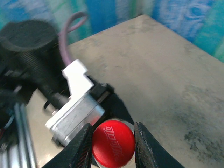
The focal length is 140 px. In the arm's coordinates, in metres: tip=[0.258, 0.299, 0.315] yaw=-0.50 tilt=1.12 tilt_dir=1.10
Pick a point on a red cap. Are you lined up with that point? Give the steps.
Red cap: at (112, 143)
Going straight down, the gripper lands at: (114, 130)
Gap right in the picture ≈ 0.000 m
Gap up in the picture ≈ -0.010 m
Picture right, in the arm's axes = (cos(yaw), sin(yaw)) = (cos(-0.50), sin(-0.50)) = (0.878, -0.479)
Picture up, in the arm's axes = (-sin(yaw), cos(yaw)) = (0.479, 0.878)
Move = gap right · picture right + gap up · picture up = 0.000 · (0.878, -0.479) + (-0.010) · (0.479, 0.878) = (-0.005, -0.009) m
Goal = tip + move = (0.258, 0.299) + (-0.005, -0.009) = (0.253, 0.290) m
Length of the move = √((-0.005)² + (-0.009)²) = 0.010 m
Lined up (within 0.02 m)? 0.010 < 0.02, so yes
